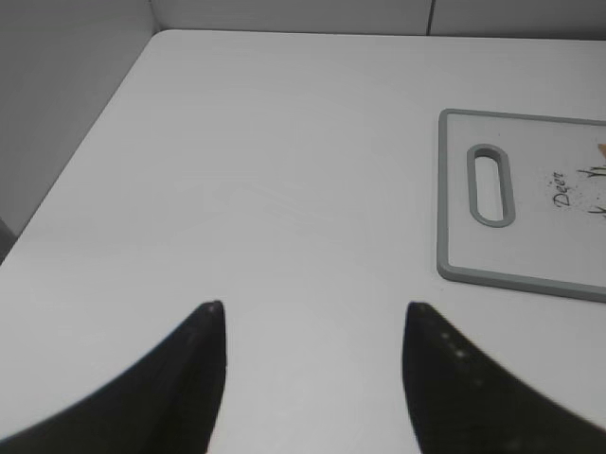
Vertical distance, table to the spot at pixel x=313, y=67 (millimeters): 0
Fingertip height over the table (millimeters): 226
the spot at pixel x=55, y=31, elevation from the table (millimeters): 108
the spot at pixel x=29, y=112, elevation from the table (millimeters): 73
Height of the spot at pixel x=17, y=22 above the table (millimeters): 141
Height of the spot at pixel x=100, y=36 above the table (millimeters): 64
